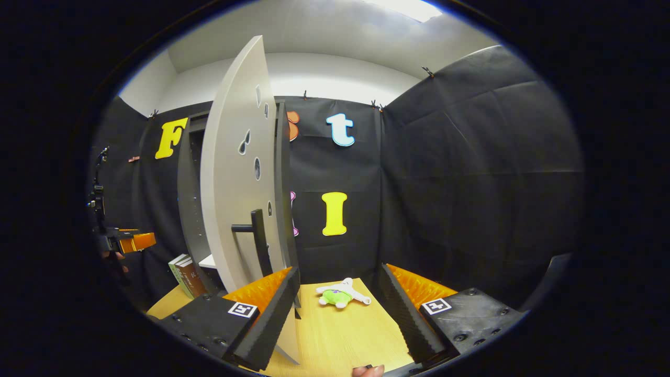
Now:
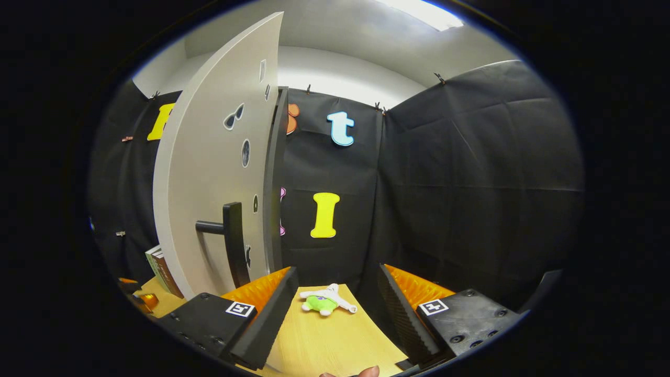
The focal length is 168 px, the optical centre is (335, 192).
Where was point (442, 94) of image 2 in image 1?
[433, 87]
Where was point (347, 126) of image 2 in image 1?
[347, 127]
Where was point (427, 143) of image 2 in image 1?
[424, 137]
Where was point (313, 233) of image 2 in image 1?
[325, 232]
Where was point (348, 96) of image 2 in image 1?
[344, 97]
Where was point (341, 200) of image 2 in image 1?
[348, 198]
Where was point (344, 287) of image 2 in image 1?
[358, 280]
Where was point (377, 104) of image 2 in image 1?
[373, 102]
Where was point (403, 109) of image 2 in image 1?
[398, 105]
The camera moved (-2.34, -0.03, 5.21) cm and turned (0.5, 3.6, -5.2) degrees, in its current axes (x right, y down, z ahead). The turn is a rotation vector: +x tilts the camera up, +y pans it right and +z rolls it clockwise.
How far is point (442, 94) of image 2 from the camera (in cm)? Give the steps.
In image 1: (433, 87)
Lens distortion: too large to triangulate
Estimated depth ≈ 60.1 cm
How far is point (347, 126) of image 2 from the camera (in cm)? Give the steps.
In image 1: (347, 127)
Lens distortion: too large to triangulate
Estimated depth ≈ 109.1 cm
